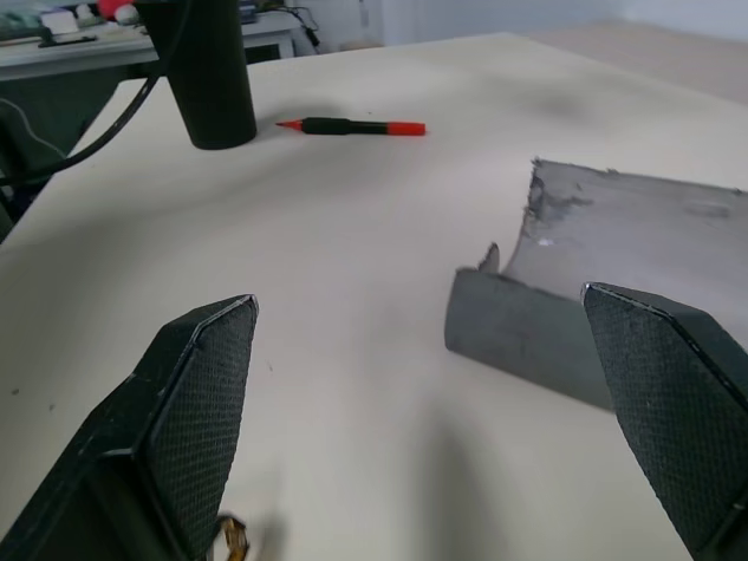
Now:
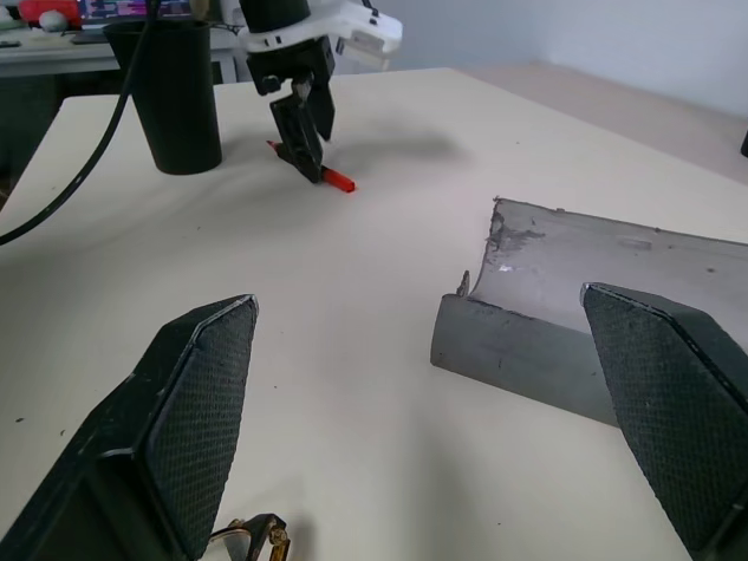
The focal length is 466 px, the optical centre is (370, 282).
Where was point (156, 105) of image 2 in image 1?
[186, 78]
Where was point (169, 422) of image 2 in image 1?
on the gripper
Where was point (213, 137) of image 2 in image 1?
[247, 110]
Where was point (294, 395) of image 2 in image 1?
[292, 376]
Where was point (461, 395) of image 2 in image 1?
[477, 384]
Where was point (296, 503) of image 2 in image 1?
[274, 495]
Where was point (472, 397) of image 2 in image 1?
[489, 387]
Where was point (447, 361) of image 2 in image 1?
[462, 346]
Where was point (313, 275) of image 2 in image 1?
[332, 250]
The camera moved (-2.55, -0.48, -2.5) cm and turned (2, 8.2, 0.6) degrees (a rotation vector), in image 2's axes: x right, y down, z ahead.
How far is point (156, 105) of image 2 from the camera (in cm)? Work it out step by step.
Match in image 1: (186, 78)
Lens distortion: small
With the camera's turn undone = (186, 78) rotated by (-2, -8.2, -0.6) degrees = (105, 86)
Disparity in x = 105 − 156 = -51 px
Pixels from centre = 105 − 370 = -265 px
Depth = (focal length × move right − pixels from centre × move ahead) ÷ disparity = (466 × (-2.55) − (-265) × (-2.5)) ÷ (-51) = (-1188.3 − 662.5) ÷ (-51) = -1850.8 ÷ (-51) = 36.3 cm
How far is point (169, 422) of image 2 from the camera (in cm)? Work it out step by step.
Match in image 1: it moves with the camera, so can't triangulate
Depth by eye ≈ 6.1 cm
